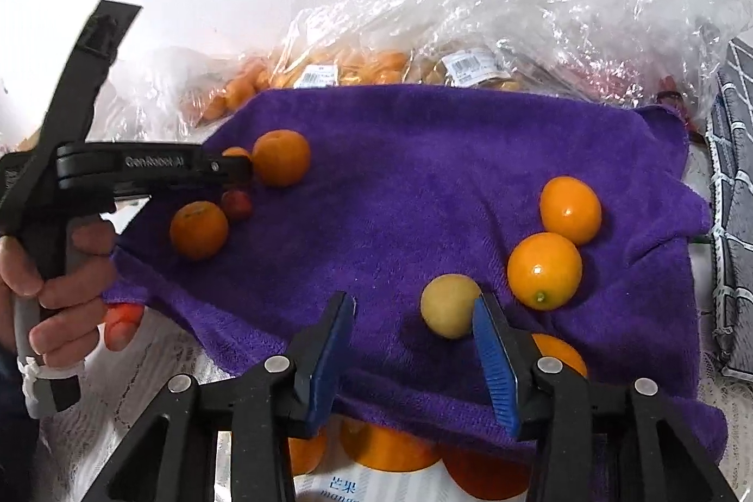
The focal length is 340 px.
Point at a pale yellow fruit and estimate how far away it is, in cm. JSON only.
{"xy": [451, 305], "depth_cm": 12.9}
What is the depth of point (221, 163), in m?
0.19
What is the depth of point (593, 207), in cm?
14.6
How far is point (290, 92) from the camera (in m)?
0.28
